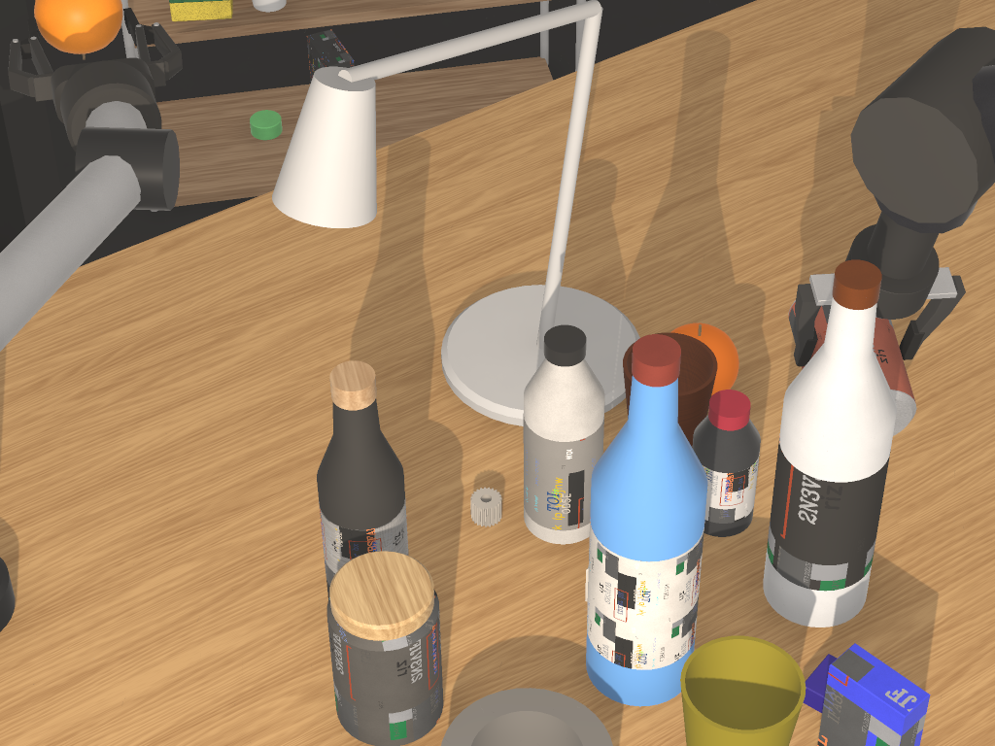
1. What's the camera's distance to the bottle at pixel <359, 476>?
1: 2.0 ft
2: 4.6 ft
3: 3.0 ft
2: 4.6 ft
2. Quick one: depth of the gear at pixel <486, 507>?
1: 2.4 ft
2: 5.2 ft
2: 5.2 ft
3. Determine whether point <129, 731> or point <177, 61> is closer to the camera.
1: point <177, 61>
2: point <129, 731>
2: point <129, 731>
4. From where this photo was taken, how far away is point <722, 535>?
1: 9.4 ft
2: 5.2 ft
2: 5.2 ft
